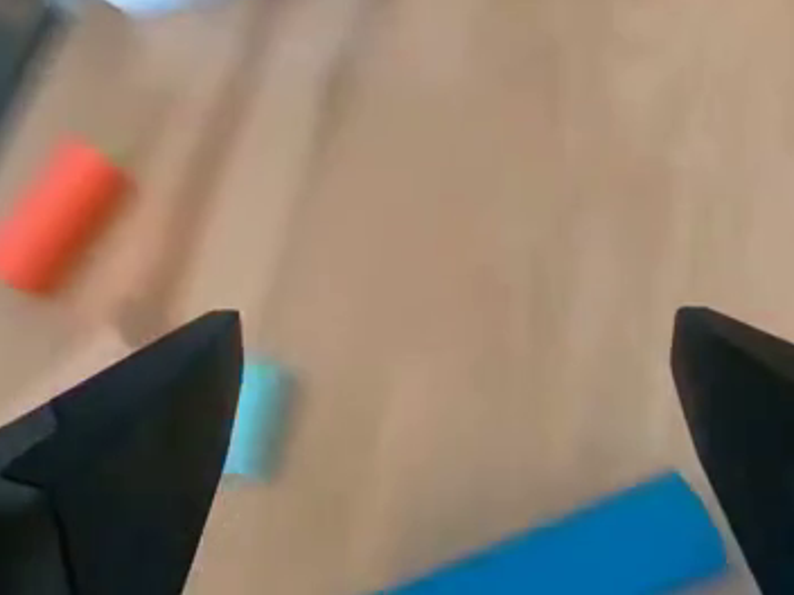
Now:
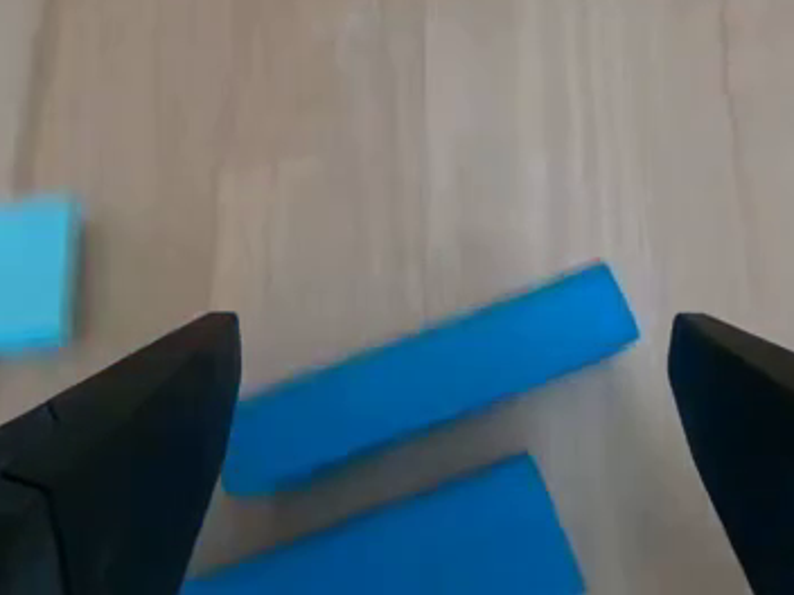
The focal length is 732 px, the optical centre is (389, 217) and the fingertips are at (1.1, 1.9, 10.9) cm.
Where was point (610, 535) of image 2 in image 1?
out of view
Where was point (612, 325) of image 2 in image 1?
[697, 545]
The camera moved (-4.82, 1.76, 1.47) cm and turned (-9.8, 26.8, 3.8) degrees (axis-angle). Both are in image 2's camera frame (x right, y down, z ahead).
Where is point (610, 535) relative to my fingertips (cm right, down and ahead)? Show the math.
Same point in image 1: out of view, so can't triangulate
Depth ≈ 13.4 cm
Right of the camera = (x - centre x) · depth / focal length = (610 - 389) · 13.4 / 732 = 4.0 cm
Down from the camera = (y - centre y) · depth / focal length = (535 - 217) · 13.4 / 732 = 5.8 cm
From the fingertips = (right, down, depth) - fingertips = (4.0, 5.8, 13.4) - (1.1, 1.9, 10.9) = (2.9, 3.9, 2.5) cm
Between the fingers? no
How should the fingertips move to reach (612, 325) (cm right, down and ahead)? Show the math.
Same point in image 1: (697, 545)
Lens distortion: small
With the camera's turn undone = (697, 545) rotated by (9.8, -26.8, -3.8) degrees = (345, 376)
Shift in x = 345 - 612 = -267 px
Pixels from centre = 345 - 389 = -44 px
Depth = (focal length · move right - pixels from centre · move ahead) / shift = (732 · (-4.82) - (-44) · 1.47) / (-267) = (-3528.24 - (-64.68)) / (-267) = -3463.56 / (-267) = 13.0 cm
Right of the camera = (x - centre x) · depth / focal length = (612 - 389) · 13.0 / 732 = 4.0 cm
Down from the camera = (y - centre y) · depth / focal length = (325 - 217) · 13.0 / 732 = 1.9 cm
From the fingertips = (right, down, depth) - fingertips = (4.0, 1.9, 13.0) - (1.1, 1.9, 10.9) = (2.9, 0.0, 2.1) cm
Between the fingers? no
